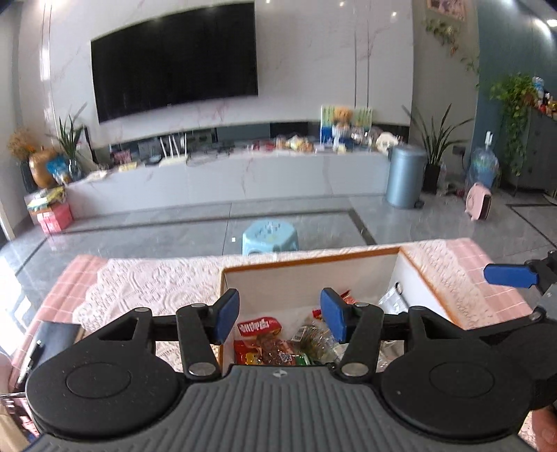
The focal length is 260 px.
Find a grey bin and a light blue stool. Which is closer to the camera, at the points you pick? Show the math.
Grey bin: pixel (406, 176), depth: about 153.0 cm
Light blue stool: pixel (270, 236), depth: about 113.9 cm
Compare the depths: 113.9 < 153.0
Closer: light blue stool
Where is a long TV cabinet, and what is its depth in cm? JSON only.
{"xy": [226, 177], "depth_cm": 167.9}
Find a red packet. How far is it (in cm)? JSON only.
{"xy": [259, 327], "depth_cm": 39.7}
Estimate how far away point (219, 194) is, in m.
1.734
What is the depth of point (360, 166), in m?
1.693
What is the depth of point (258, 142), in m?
1.877
